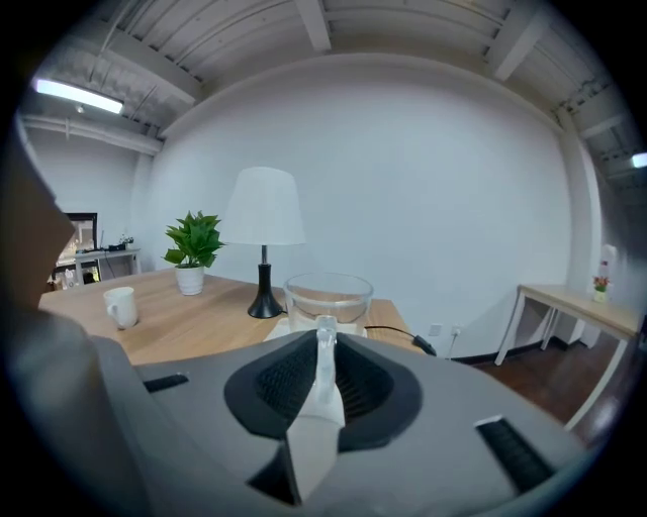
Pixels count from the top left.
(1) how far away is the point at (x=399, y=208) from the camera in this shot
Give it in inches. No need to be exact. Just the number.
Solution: 35
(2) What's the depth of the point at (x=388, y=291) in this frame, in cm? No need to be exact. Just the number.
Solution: 95
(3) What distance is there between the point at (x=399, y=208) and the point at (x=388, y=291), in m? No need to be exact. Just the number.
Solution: 0.55
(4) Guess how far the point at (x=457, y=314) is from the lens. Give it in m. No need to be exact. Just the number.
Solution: 0.84
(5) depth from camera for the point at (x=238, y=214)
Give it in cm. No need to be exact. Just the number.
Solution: 28
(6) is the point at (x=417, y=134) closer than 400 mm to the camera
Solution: No
